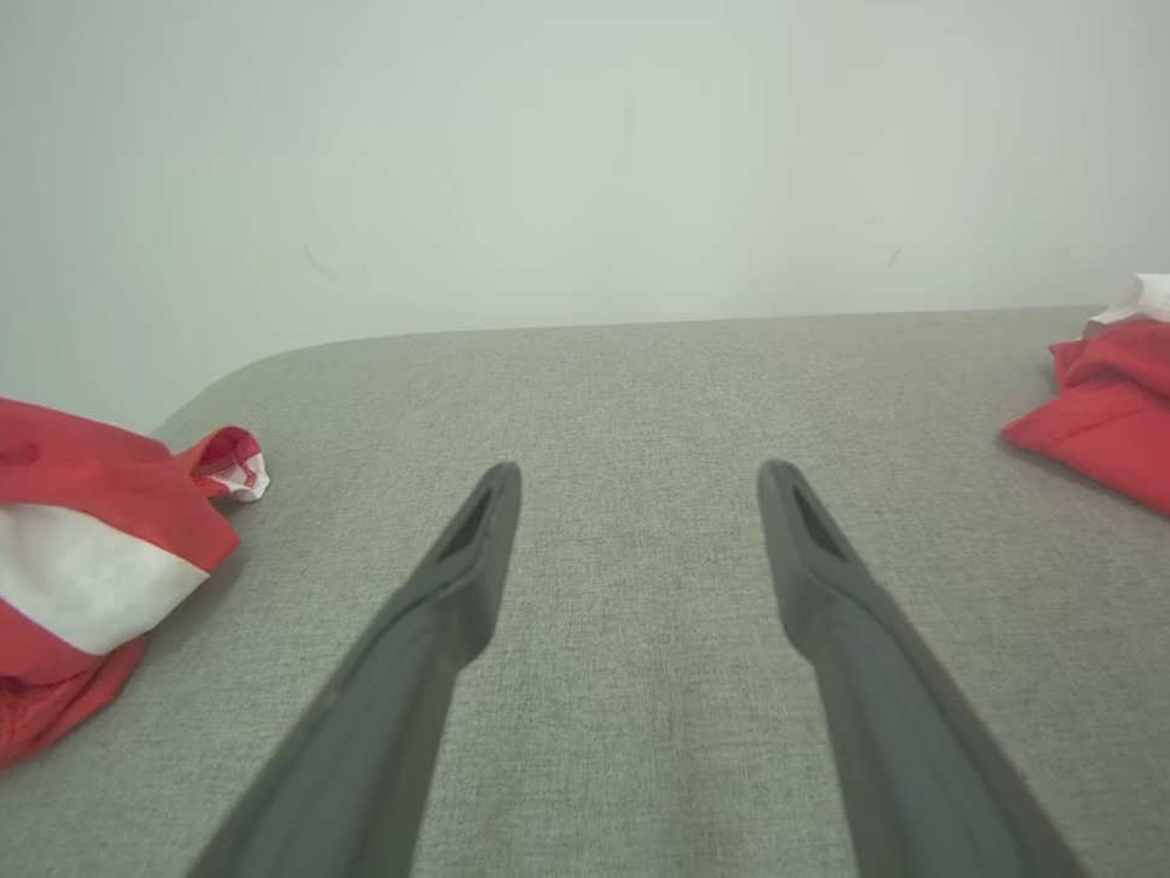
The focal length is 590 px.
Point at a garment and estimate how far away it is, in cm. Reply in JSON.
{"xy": [43, 532], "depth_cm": 19.7}
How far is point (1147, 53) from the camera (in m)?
0.51
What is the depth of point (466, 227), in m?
0.58
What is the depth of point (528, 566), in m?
0.24
